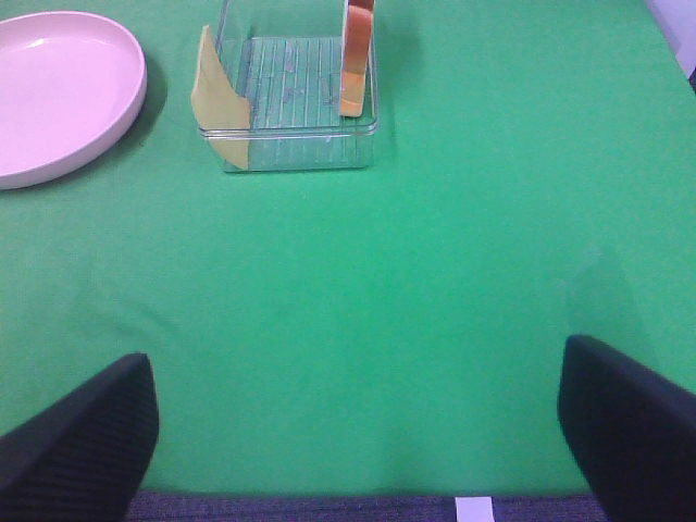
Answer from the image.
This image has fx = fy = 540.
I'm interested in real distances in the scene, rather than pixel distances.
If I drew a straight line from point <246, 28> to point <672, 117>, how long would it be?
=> Straight line: 396 mm.
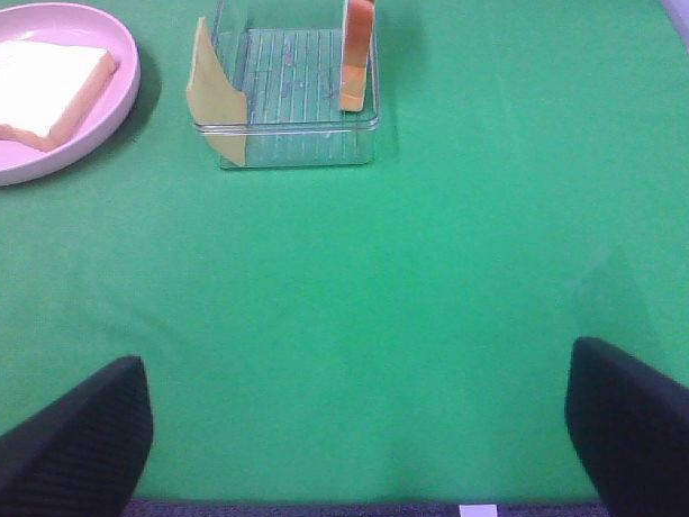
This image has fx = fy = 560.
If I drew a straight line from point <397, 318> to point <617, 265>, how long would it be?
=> Straight line: 153 mm.
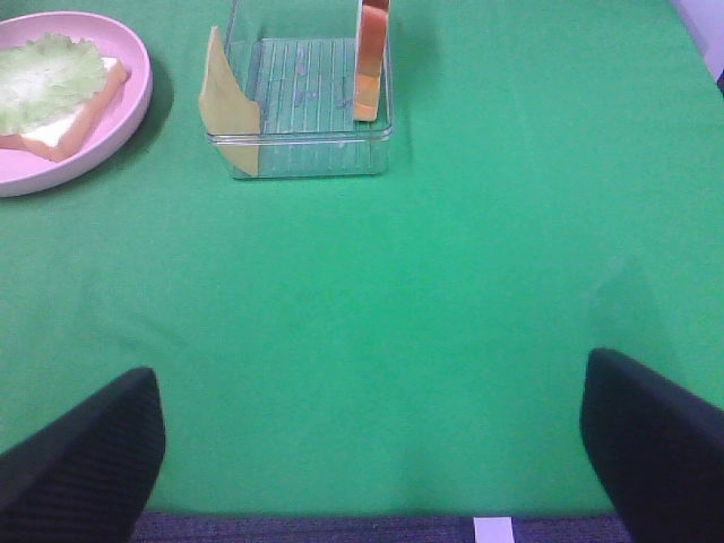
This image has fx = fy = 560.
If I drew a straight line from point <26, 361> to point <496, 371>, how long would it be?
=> Straight line: 293 mm.
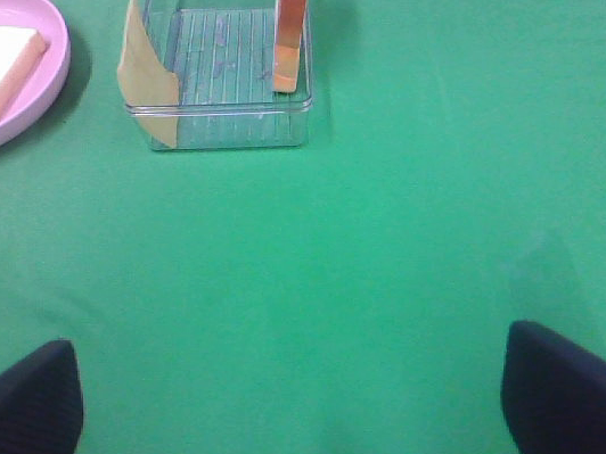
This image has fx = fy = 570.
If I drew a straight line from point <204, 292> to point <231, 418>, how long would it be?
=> Straight line: 82 mm.
